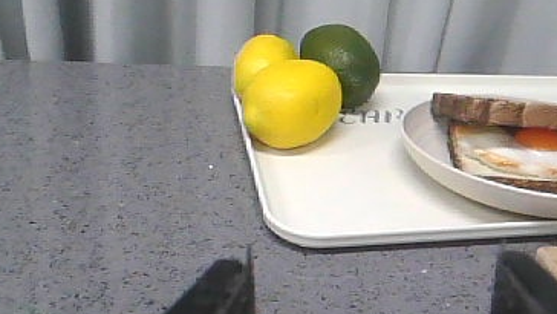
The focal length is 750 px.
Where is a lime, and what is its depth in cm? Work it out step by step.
Location: (346, 57)
Edges: (317, 27), (371, 94)
Size in the image = √((371 − 317)² + (94 − 27)²) = 86 px
Actual size ≈ 7.3 cm
Depth = focal length × actual size ÷ size in the image = 750 × 7.3 ÷ 86 = 63.7 cm
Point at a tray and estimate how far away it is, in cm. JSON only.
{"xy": [335, 195], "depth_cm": 50.6}
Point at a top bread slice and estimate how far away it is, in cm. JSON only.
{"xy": [531, 114], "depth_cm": 51.8}
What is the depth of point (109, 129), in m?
0.563
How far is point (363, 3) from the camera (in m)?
0.723
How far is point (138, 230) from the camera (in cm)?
44.6
